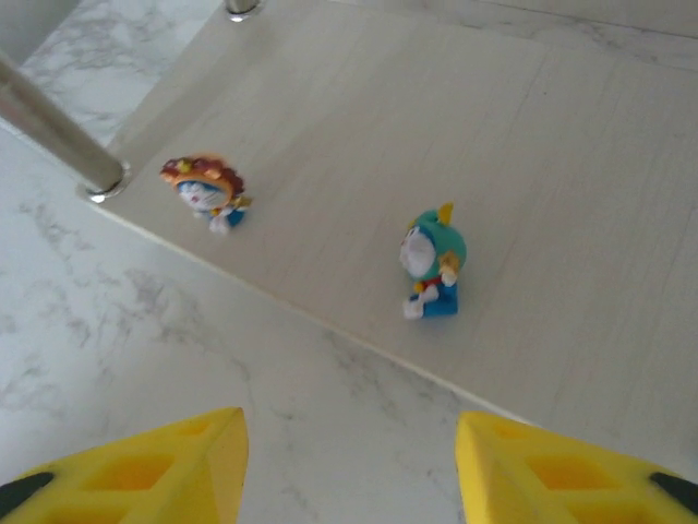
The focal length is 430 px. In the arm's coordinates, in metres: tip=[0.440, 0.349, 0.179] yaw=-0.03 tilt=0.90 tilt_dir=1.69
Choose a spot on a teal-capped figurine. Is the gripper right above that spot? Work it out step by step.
Teal-capped figurine: pixel (432, 251)
Spot straight below the gripper: (406, 457)
Offset right in the picture: about 0.023 m
Offset up in the picture: about 0.076 m
Picture right, in the arm's axes = (cos(yaw), sin(yaw)) = (cos(-0.03), sin(-0.03)) = (1.000, -0.030)
Picture up, in the arm's axes = (-sin(yaw), cos(yaw)) = (0.030, 1.000)
Move = offset right * picture right + offset up * picture up = 0.023 * (1.000, -0.030) + 0.076 * (0.030, 1.000) = (0.025, 0.075) m
New position = tip + move = (0.440, 0.349) + (0.025, 0.075) = (0.465, 0.424) m
Length of the move = sqrt(0.025^2 + 0.075^2) = 0.079 m
Lined up (within 0.02 m)? 0.079 >= 0.02, so no
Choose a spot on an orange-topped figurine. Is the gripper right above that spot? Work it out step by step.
Orange-topped figurine: pixel (204, 180)
Spot straight below the gripper: (406, 457)
Offset right in the picture: about -0.081 m
Offset up in the picture: about 0.117 m
Picture right, in the arm's axes = (cos(yaw), sin(yaw)) = (cos(-0.03), sin(-0.03)) = (1.000, -0.030)
Picture up, in the arm's axes = (-sin(yaw), cos(yaw)) = (0.030, 1.000)
Move = offset right * picture right + offset up * picture up = -0.081 * (1.000, -0.030) + 0.117 * (0.030, 1.000) = (-0.077, 0.119) m
New position = tip + move = (0.440, 0.349) + (-0.077, 0.119) = (0.363, 0.468) m
Length of the move = sqrt((-0.077)^2 + 0.119^2) = 0.142 m
Lined up (within 0.02 m)? 0.142 >= 0.02, so no
